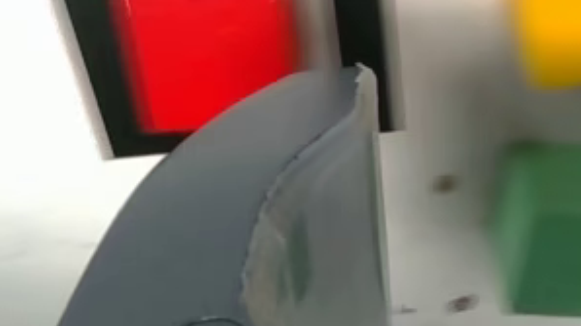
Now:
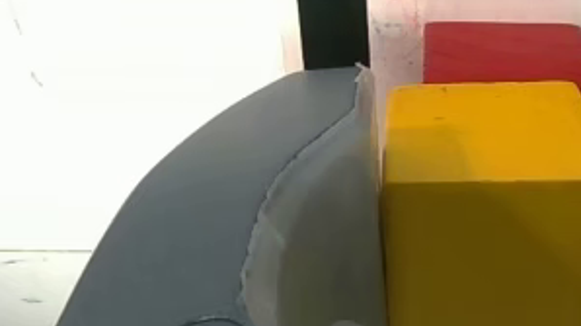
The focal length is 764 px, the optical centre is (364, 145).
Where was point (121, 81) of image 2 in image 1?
out of view
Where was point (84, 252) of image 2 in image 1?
out of view
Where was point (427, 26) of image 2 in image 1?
out of view
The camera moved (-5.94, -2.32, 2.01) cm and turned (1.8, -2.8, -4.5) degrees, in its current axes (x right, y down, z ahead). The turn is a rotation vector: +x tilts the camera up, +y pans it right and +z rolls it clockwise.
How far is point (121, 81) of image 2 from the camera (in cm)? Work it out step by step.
Same point in image 1: out of view, so can't triangulate
Estimated depth ≈ 21.4 cm
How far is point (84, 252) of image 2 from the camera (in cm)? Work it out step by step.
Same point in image 1: out of view, so can't triangulate
Estimated depth ≈ 24.5 cm
